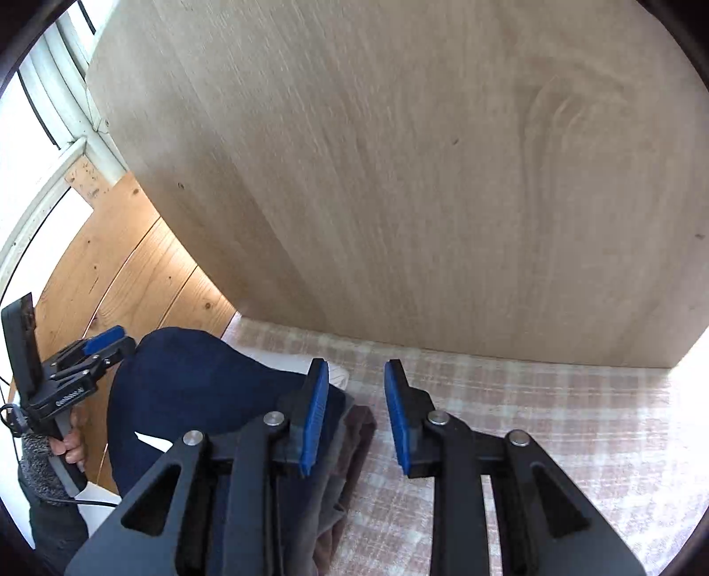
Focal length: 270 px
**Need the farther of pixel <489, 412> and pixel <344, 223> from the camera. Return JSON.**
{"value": "pixel <489, 412>"}

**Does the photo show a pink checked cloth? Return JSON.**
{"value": true}

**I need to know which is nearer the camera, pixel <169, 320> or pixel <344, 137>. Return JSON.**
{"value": "pixel <344, 137>"}

